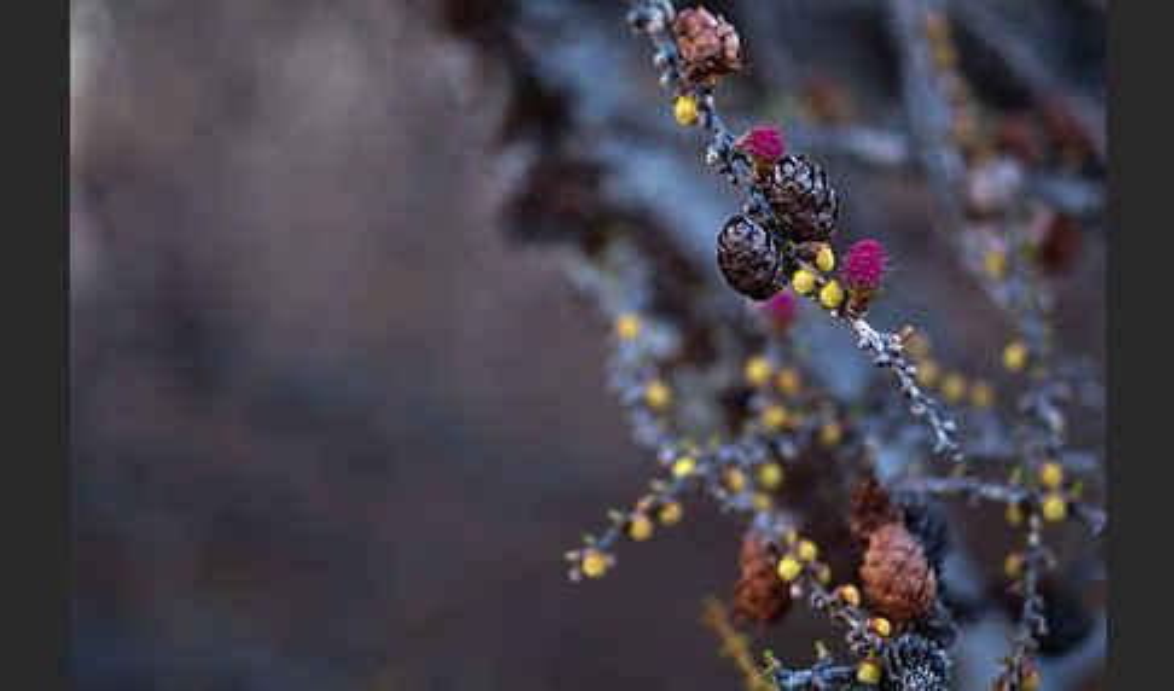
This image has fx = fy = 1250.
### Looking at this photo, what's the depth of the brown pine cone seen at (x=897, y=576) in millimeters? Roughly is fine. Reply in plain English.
It's about 293 mm away.

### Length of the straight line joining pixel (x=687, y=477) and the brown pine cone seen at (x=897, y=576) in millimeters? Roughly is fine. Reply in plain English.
I get 71 mm.

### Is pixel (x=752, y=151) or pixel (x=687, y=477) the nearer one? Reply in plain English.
It looks like pixel (x=752, y=151) is nearer.

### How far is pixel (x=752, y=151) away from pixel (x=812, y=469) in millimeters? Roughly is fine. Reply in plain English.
Around 146 mm, point to point.

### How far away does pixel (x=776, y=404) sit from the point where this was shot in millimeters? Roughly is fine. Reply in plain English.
Approximately 390 mm.

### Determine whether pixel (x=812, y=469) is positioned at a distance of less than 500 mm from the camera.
yes

